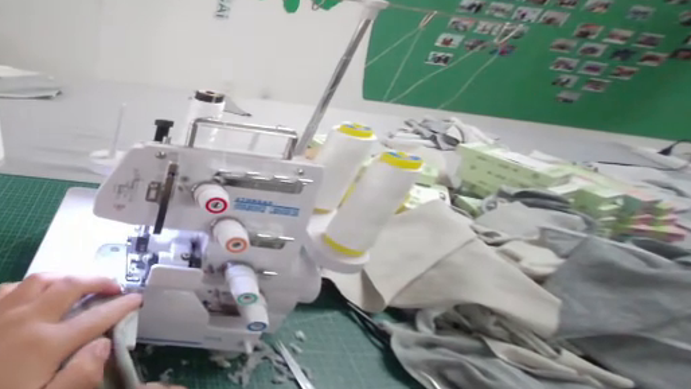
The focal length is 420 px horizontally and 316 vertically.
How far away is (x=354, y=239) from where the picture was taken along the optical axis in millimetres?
373

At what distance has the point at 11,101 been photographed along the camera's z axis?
755 mm

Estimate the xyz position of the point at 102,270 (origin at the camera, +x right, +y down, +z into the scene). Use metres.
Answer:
(-0.179, 0.083, 0.293)

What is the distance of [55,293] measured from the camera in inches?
8.91

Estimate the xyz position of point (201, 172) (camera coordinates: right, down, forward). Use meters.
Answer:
(-0.098, -0.019, 0.290)

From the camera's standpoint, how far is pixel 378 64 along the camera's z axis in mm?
3084

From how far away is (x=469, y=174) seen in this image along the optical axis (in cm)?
96.5

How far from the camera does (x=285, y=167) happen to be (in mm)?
316

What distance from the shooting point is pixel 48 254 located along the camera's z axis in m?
0.290

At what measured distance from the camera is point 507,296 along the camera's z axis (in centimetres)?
53.4

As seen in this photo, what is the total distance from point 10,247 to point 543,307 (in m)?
0.561

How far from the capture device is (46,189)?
511 mm

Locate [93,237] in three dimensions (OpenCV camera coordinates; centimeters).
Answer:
(-20.8, 5.5, 32.3)

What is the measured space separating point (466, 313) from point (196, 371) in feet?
0.998
